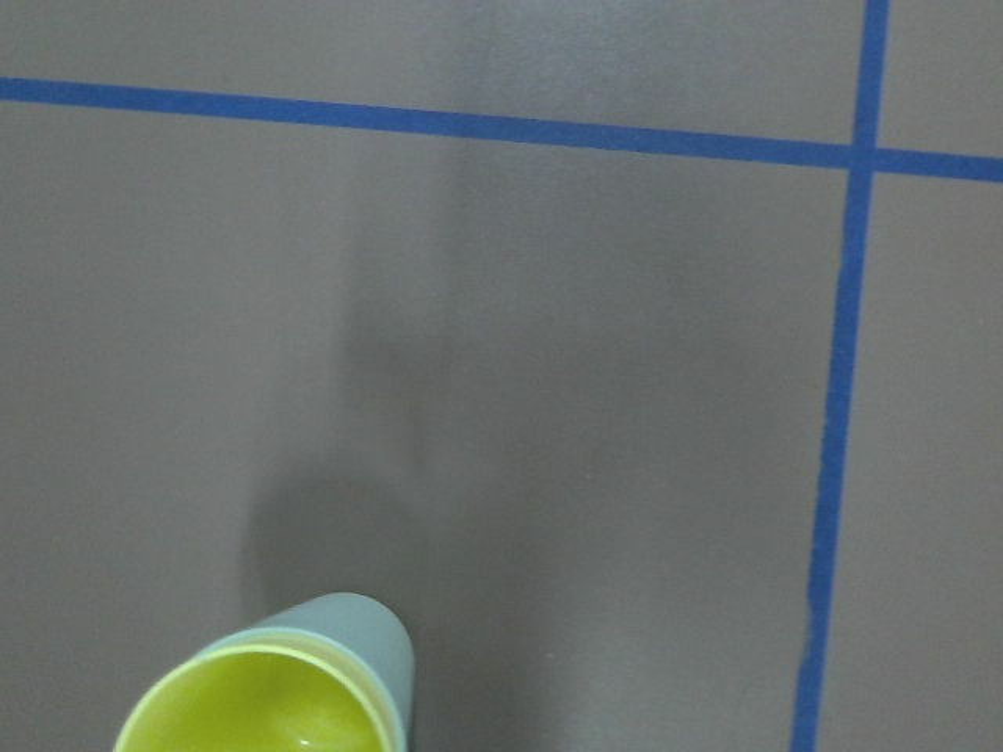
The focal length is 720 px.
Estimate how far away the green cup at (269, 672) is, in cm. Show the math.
Actual size ≈ 8.2 cm
Endpoints: (170, 672), (412, 672)
Apparent size = 412 − 170 = 242 px
Depth = focal length × actual size ÷ apparent size = 720 × 8.2 ÷ 242 = 24.4 cm
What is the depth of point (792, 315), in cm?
29.7
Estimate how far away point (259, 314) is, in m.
0.303
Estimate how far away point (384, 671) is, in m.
0.227
